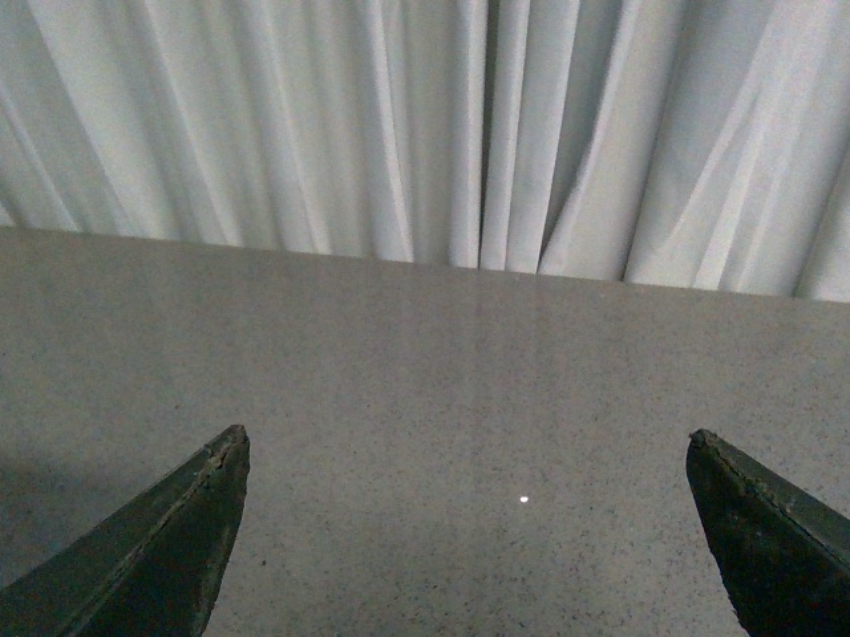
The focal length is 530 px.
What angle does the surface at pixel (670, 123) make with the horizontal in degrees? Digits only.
88
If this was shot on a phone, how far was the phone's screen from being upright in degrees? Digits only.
32
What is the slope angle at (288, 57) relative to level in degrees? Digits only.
88
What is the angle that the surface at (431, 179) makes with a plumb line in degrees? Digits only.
3
